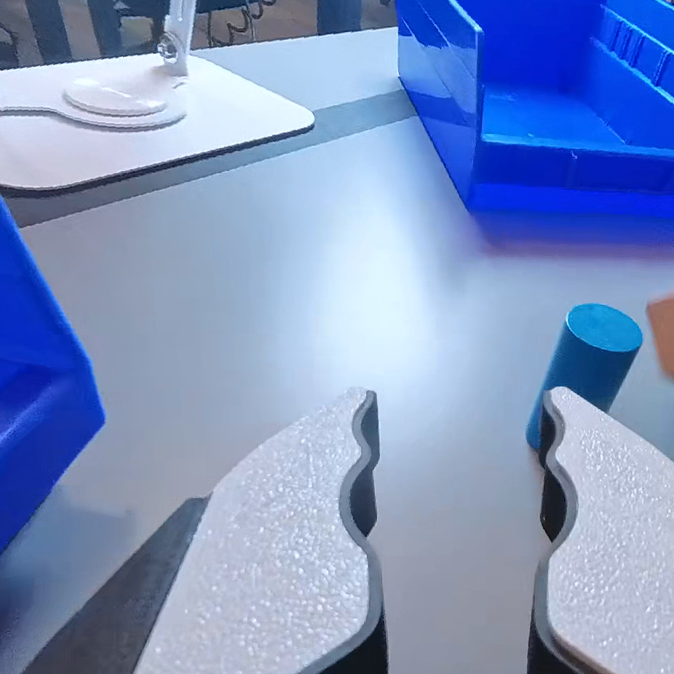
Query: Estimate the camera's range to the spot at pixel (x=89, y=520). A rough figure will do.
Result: About 21 centimetres
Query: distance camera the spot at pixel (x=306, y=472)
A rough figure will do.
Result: About 10 centimetres
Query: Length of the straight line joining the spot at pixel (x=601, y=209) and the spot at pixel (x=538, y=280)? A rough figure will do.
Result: About 12 centimetres
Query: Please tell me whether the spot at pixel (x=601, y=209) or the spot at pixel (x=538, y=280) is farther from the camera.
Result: The spot at pixel (x=601, y=209)
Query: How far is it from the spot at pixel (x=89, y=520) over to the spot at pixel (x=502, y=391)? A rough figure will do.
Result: About 17 centimetres
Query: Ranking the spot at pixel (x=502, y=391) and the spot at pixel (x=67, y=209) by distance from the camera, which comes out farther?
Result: The spot at pixel (x=67, y=209)
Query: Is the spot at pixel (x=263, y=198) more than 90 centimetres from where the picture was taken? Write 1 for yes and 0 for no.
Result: 0
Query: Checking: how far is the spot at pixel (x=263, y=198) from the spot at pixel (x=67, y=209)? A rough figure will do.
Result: About 10 centimetres
